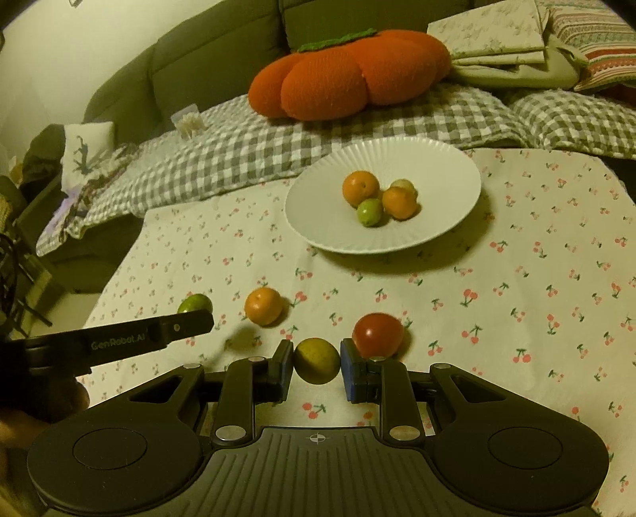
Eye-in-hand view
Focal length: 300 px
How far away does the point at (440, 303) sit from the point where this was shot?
~9.0 in
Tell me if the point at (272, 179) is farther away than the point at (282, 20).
no
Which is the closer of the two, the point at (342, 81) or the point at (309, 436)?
the point at (309, 436)
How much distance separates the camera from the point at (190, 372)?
~3.4 in
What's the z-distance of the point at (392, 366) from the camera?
~3.6 in
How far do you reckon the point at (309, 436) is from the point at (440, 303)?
~7.9 in
